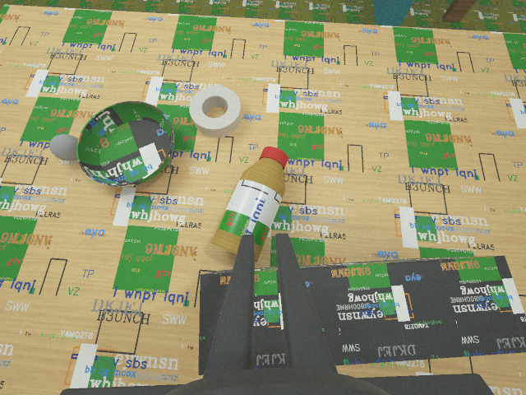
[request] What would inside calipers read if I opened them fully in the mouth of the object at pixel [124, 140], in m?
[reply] 0.10m
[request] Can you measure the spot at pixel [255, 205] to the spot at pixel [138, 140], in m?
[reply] 0.18m
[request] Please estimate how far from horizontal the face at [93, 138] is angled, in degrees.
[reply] 63 deg
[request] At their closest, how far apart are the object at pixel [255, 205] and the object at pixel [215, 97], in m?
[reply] 0.05m
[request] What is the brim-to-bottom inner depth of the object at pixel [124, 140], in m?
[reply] 0.02m
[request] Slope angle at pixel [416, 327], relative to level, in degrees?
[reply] 0 deg
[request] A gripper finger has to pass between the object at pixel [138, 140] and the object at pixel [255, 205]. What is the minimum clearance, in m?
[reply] 0.08m
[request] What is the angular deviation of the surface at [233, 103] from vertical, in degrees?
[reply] 90 deg
